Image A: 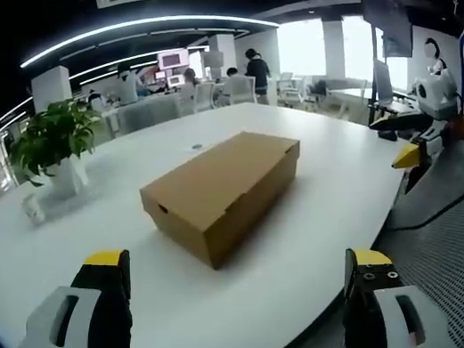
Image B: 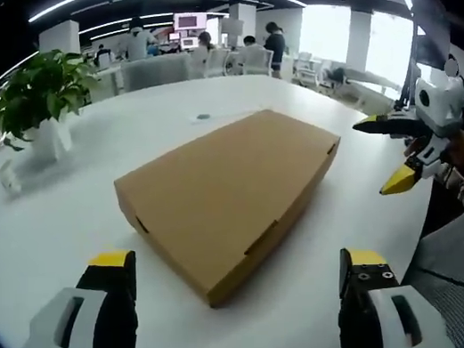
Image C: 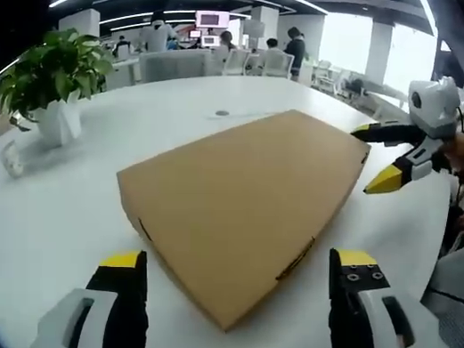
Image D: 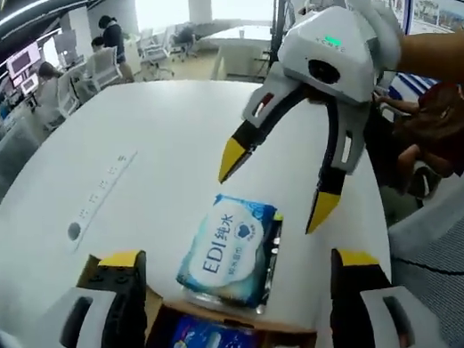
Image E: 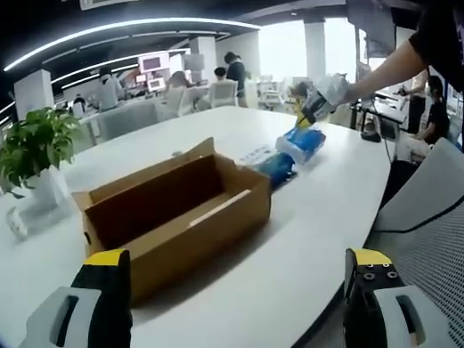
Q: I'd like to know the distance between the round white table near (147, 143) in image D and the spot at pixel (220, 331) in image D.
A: 43.3 centimetres.
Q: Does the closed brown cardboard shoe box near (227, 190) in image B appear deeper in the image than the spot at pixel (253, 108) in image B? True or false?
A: False.
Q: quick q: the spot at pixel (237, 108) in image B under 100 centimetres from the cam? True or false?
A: True.
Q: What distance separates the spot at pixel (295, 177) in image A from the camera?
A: 42.8 centimetres.
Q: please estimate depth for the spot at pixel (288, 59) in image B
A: 371.3 centimetres.
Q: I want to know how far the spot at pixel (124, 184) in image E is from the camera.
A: 41.8 centimetres.
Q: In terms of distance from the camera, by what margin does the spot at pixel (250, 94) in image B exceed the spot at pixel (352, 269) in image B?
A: 65.7 centimetres.
